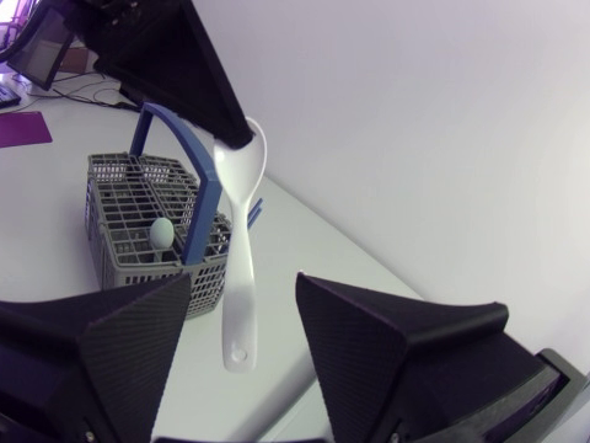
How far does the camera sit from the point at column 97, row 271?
291 millimetres
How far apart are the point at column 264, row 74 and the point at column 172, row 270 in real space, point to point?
745 millimetres
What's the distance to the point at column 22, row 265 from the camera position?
229 millimetres
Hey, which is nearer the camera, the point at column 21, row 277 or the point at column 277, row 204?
The point at column 21, row 277
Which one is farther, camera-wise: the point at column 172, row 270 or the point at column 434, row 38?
The point at column 434, row 38
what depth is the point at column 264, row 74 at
785 millimetres
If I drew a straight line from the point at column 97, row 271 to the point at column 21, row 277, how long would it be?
112 millimetres
